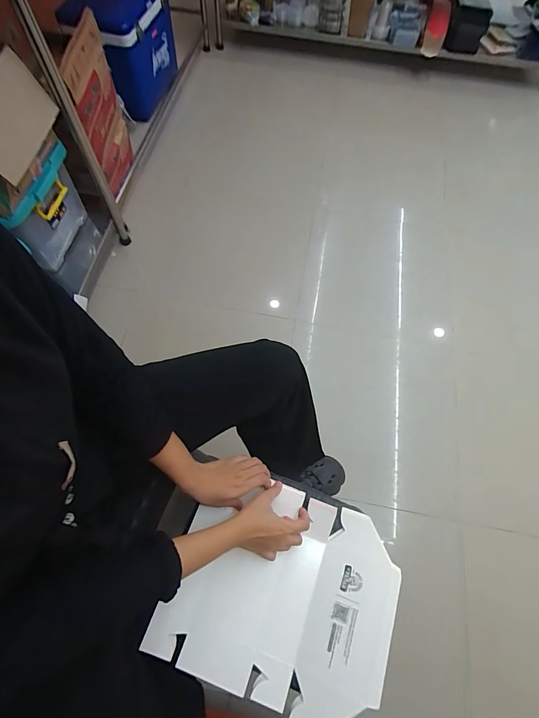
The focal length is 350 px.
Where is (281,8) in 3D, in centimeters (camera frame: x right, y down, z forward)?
(6.5, -186.5, 186.5)

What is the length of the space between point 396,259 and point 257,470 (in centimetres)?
128.4

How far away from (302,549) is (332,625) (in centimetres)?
11.2

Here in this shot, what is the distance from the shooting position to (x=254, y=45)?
2.105 metres

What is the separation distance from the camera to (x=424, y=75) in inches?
83.38

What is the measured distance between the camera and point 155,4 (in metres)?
1.488

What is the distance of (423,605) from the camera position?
104.0 cm

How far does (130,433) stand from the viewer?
1.625 ft

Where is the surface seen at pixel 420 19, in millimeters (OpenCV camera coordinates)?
(864, -1938, 1997)

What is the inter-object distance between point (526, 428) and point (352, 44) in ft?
8.091

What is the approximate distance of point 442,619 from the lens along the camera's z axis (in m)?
1.010

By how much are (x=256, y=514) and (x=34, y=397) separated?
37.4cm

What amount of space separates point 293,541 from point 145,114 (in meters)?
1.956

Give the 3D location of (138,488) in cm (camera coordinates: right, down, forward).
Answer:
(-21.4, 21.2, 56.9)

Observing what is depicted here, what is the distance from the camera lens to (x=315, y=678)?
19.90 inches

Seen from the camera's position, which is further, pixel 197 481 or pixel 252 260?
pixel 252 260

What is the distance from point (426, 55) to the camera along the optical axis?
203.0 cm

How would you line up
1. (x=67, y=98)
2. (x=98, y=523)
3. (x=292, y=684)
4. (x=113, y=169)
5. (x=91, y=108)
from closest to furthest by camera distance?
(x=98, y=523) < (x=292, y=684) < (x=67, y=98) < (x=91, y=108) < (x=113, y=169)

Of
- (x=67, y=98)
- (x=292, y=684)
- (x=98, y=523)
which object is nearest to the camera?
(x=98, y=523)

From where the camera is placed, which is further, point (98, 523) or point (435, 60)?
point (435, 60)

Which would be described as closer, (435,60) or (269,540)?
(269,540)

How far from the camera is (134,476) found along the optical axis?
1.787ft

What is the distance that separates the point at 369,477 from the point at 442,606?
0.416m
